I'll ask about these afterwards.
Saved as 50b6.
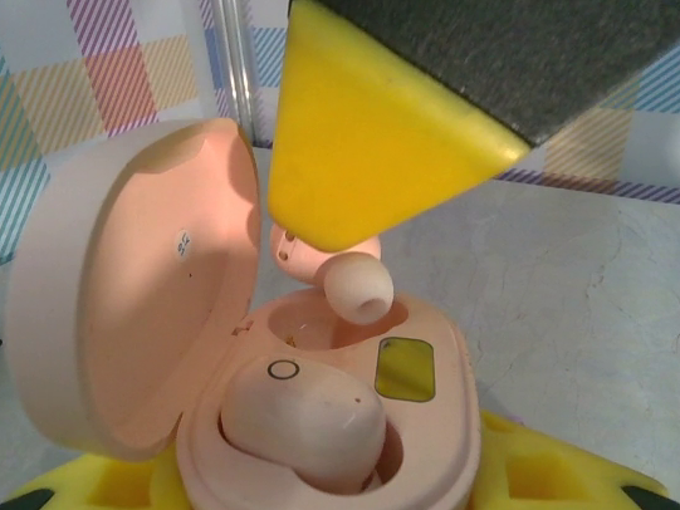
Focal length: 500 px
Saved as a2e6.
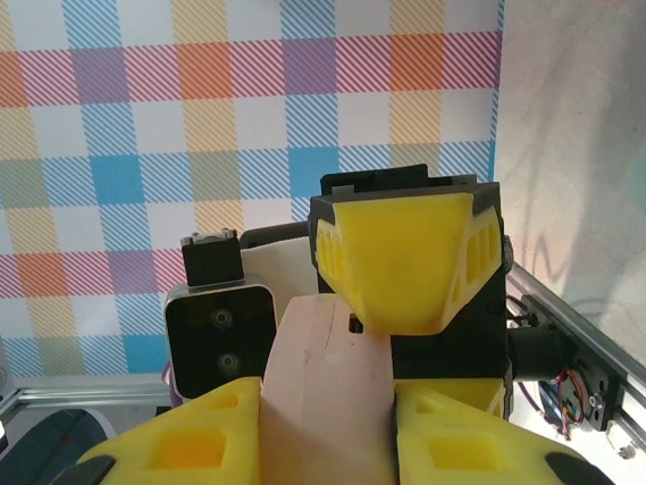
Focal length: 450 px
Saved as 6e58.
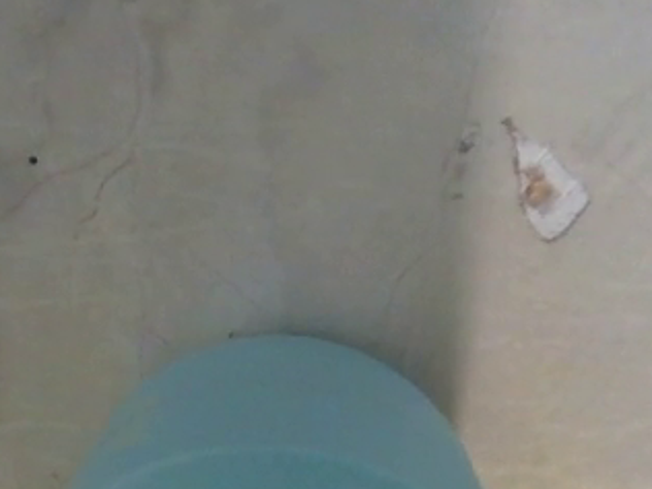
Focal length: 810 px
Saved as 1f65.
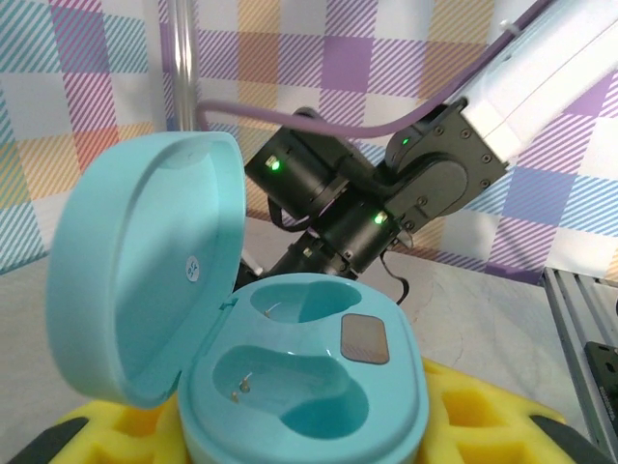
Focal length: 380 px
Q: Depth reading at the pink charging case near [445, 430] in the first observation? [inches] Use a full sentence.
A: The distance between the lens and the pink charging case near [445, 430] in the first observation is 2.4 in.
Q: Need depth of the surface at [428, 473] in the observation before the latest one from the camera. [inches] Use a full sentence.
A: The surface at [428, 473] in the observation before the latest one appears at a camera distance of 2.5 in.
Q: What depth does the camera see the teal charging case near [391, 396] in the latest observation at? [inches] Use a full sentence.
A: The teal charging case near [391, 396] in the latest observation sits 2.3 in from the camera.
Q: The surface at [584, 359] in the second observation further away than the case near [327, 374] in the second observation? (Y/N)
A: Y
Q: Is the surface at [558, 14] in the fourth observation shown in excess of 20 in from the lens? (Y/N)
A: N
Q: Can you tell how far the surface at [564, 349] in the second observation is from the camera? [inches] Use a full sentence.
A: The surface at [564, 349] in the second observation appears at a camera distance of 19.9 in.
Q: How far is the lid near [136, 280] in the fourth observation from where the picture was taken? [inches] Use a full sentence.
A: From the lens, the lid near [136, 280] in the fourth observation is about 2.6 in away.
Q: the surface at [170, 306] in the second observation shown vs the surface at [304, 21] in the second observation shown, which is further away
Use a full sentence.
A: As for the surface at [170, 306] in the second observation shown and the surface at [304, 21] in the second observation shown, the farther away is the surface at [304, 21] in the second observation shown.
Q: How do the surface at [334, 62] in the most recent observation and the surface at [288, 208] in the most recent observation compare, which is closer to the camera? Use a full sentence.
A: Between the surface at [334, 62] in the most recent observation and the surface at [288, 208] in the most recent observation, the one that comes first in depth is the surface at [288, 208] in the most recent observation.
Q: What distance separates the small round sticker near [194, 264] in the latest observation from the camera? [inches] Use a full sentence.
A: The range from the camera to the small round sticker near [194, 264] in the latest observation is 3.4 in.
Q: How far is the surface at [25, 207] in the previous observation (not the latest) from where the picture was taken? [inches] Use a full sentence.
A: Along the camera's viewing axis, the surface at [25, 207] in the previous observation (not the latest) is 2.9 in out.
